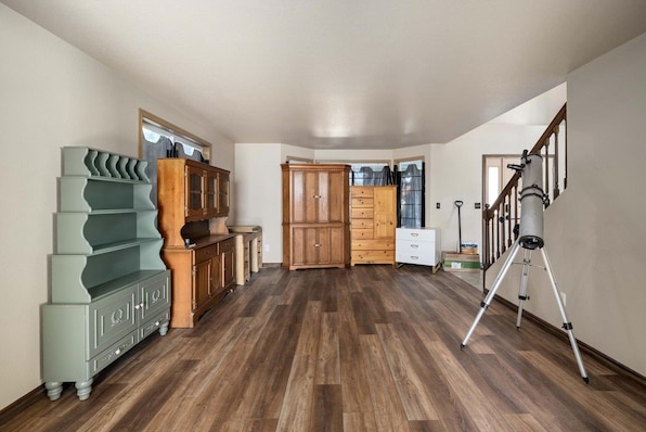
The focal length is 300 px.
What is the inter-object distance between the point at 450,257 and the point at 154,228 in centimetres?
475

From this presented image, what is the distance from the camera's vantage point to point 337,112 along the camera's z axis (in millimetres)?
3838

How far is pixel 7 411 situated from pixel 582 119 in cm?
449

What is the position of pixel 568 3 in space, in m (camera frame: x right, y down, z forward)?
(1.41, -1.21, 1.70)

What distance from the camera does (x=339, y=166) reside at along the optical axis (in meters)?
5.72

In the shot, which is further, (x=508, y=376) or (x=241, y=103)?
(x=241, y=103)

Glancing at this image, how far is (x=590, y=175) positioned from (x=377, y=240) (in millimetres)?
3811

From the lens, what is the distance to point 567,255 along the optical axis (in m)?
2.61

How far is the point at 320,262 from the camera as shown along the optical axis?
5706mm

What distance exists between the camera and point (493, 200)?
600 centimetres

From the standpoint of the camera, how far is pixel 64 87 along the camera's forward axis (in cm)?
222

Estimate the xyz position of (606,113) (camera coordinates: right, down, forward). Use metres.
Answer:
(2.19, -0.79, 2.28)

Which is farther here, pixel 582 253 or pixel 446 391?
pixel 582 253

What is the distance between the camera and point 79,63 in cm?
235

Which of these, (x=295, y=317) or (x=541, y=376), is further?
(x=295, y=317)

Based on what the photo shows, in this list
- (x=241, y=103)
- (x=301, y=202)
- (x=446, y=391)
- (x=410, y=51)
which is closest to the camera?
(x=446, y=391)

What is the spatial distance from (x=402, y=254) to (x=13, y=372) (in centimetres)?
513

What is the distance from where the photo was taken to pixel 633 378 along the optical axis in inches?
78.6

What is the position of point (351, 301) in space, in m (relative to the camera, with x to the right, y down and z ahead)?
(0.37, 1.08, 3.80)

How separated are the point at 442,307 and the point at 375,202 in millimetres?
2839

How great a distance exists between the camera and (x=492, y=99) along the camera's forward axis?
333 cm

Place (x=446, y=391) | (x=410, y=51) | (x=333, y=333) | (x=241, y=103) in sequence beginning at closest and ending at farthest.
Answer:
1. (x=446, y=391)
2. (x=410, y=51)
3. (x=333, y=333)
4. (x=241, y=103)

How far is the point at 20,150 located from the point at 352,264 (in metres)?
5.00
